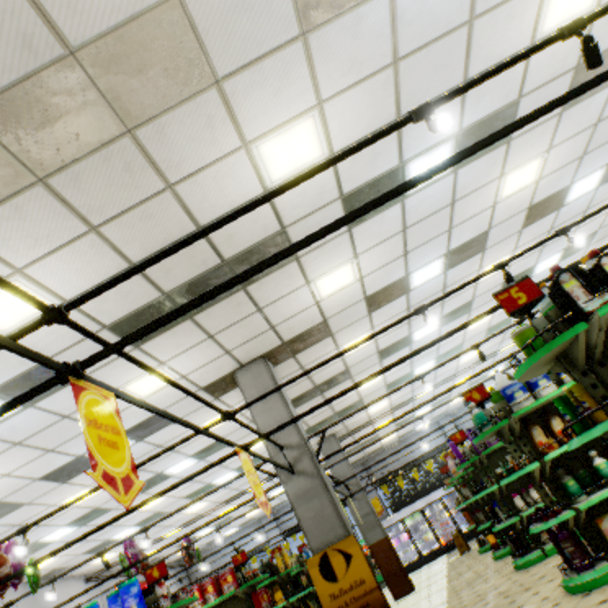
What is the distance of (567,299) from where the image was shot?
4.04m

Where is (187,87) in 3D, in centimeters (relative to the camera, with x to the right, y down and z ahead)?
(-102, -188, 428)

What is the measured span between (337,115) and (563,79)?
358cm

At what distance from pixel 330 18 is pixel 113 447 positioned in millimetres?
3852

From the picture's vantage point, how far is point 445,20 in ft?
16.6

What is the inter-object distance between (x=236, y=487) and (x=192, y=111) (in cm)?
1651

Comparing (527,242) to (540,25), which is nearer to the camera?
(540,25)

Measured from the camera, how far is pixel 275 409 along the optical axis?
9.73 metres

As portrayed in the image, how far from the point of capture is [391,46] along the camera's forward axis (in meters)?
5.02

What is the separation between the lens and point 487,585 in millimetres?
10655

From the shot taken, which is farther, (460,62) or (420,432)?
(420,432)

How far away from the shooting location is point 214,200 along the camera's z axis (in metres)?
5.70

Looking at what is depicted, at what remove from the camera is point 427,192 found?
7.81 meters

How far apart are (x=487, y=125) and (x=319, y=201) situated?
256cm

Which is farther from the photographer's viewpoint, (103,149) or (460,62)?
(460,62)

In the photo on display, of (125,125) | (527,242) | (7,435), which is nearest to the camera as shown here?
(125,125)

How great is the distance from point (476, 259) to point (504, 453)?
397 centimetres

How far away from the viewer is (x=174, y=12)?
3.67 meters

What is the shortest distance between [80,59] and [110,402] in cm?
252

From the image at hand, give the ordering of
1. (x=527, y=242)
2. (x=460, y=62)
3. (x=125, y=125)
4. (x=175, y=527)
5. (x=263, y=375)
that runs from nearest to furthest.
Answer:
1. (x=125, y=125)
2. (x=460, y=62)
3. (x=263, y=375)
4. (x=527, y=242)
5. (x=175, y=527)

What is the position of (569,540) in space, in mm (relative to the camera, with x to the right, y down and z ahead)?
(3121, 2749, 6850)

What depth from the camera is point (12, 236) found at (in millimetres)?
4746

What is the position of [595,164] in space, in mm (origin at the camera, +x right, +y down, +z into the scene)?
(5375, -2650, 9914)
